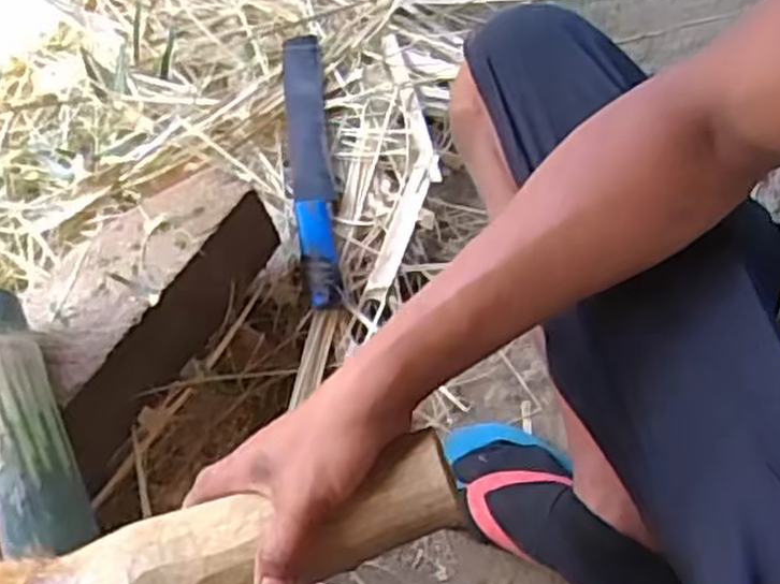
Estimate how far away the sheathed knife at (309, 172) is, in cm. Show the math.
Edges: (297, 36), (325, 308)
Real size across the view ≈ 30.1 cm
Apparent size = √((325 - 297)² + (308 - 36)²) = 273 px
Focal length ≈ 820 px
Depth = focal length × real size / apparent size = 820 × 30.1 / 273 = 90.4 cm
